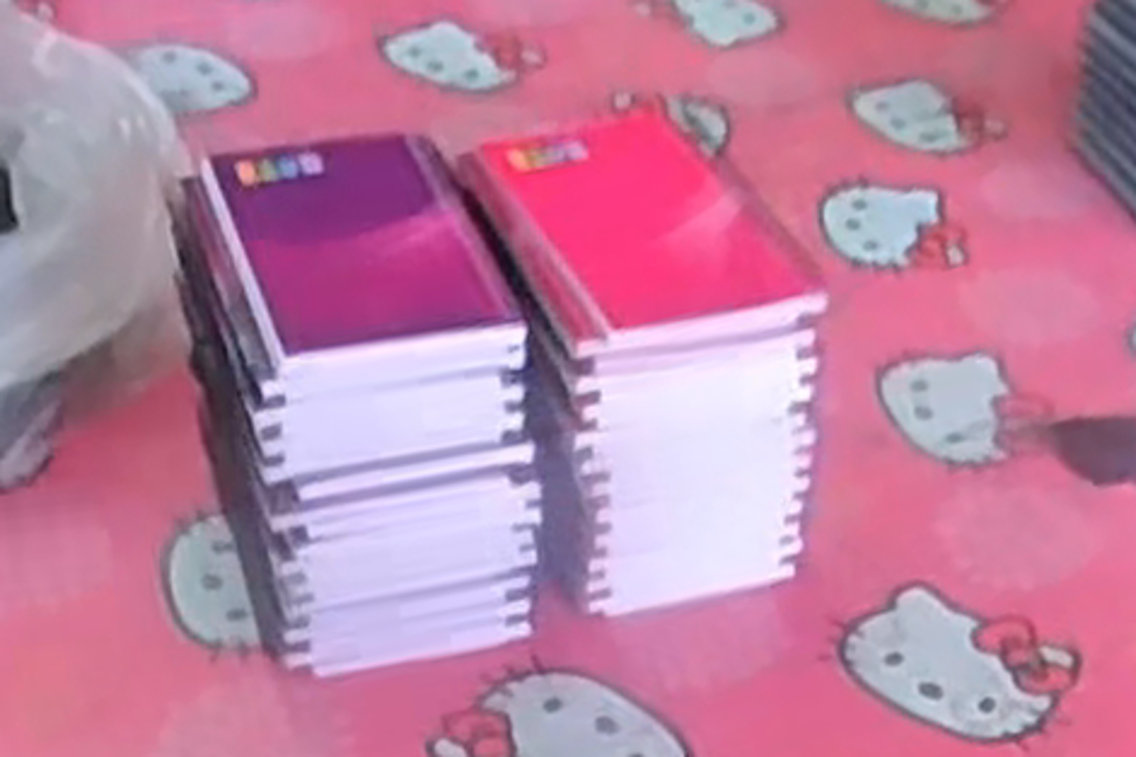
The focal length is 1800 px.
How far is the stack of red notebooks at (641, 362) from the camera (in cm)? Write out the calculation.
Edge pixels: (612, 115), (728, 597)
True size ≈ 18.5 cm
Size in pixels = √((728 - 612)² + (597 - 115)²) = 496 px
Distance from the camera = focal length × true size / size in pixels = 1800 × 18.5 / 496 = 67.1 cm
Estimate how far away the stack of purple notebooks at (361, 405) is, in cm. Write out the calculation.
Edge pixels: (334, 139), (399, 664)
True size ≈ 18.8 cm
Size in pixels = √((399 - 334)² + (664 - 139)²) = 529 px
Distance from the camera = focal length × true size / size in pixels = 1800 × 18.8 / 529 = 64.0 cm
